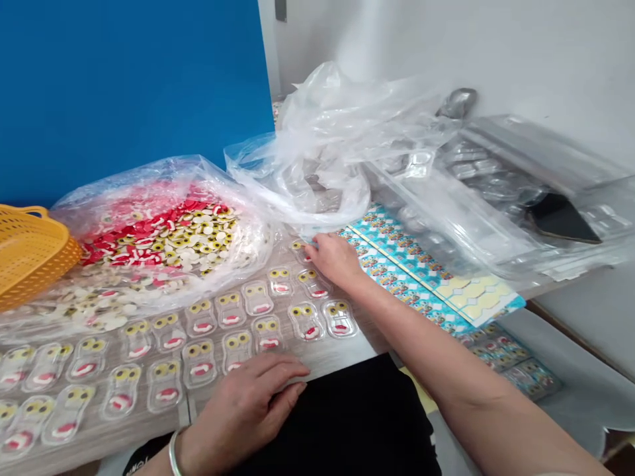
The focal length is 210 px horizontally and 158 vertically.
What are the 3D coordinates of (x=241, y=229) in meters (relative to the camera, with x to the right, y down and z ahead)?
(-0.157, -0.023, 0.404)

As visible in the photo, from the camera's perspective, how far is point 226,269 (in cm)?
37.2

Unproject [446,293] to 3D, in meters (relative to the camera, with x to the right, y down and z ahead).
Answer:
(0.233, 0.135, 0.412)

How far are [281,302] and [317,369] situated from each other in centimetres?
14.0

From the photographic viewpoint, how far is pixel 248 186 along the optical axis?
422 mm

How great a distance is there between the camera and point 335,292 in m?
0.396

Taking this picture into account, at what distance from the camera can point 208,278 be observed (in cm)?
36.4

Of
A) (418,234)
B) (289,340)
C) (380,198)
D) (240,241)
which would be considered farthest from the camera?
(380,198)

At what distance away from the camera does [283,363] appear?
0.797ft

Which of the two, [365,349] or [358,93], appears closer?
[365,349]

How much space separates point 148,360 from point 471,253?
56.8 centimetres

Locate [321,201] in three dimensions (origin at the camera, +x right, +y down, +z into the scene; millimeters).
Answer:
(6, -124, 526)

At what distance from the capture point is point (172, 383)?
292 millimetres

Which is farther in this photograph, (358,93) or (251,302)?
(358,93)

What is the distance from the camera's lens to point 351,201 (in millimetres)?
487

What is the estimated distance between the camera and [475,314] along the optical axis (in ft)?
1.290

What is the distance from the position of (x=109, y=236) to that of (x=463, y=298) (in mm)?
701

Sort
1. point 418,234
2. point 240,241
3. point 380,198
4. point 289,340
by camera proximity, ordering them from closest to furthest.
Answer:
point 289,340 < point 240,241 < point 418,234 < point 380,198

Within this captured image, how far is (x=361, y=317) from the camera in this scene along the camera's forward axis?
0.375 meters

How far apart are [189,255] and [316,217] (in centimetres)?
28.8

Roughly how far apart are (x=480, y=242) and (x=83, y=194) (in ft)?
2.339

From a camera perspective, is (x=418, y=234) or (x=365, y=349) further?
(x=418, y=234)

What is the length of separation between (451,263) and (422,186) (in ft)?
0.681
